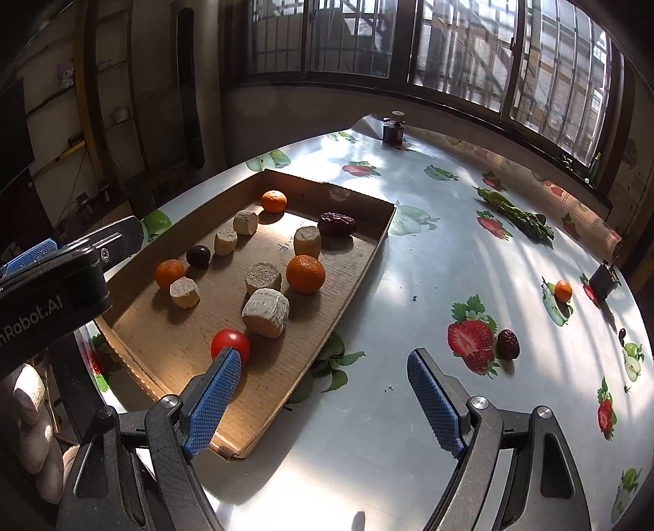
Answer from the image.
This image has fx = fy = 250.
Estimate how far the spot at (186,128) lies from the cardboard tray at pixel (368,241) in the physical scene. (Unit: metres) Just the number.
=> 1.841
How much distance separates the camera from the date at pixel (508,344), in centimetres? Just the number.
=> 18.7
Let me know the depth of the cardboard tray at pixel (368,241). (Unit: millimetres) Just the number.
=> 290
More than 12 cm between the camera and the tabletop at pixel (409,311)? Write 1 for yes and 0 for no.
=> 1
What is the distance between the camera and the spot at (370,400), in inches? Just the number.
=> 6.7
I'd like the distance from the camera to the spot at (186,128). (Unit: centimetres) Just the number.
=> 136.4
